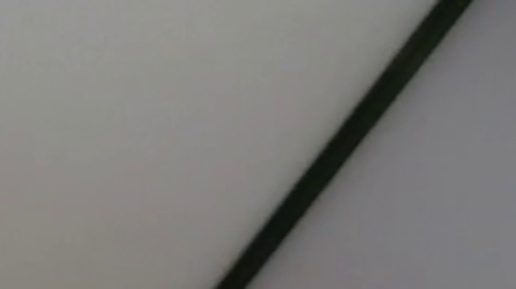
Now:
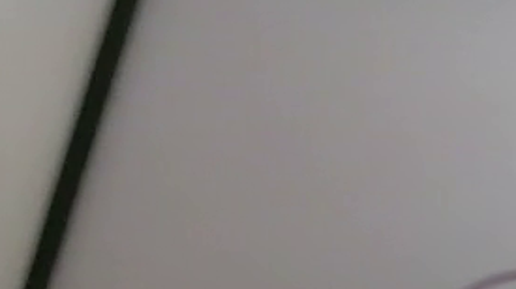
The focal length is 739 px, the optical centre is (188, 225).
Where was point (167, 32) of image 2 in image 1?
[392, 159]
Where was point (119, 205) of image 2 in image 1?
out of view
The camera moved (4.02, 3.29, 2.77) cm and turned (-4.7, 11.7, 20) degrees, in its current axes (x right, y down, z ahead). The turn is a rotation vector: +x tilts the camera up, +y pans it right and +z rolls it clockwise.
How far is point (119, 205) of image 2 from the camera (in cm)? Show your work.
Match in image 1: out of view, so can't triangulate
Depth ≈ 102.8 cm
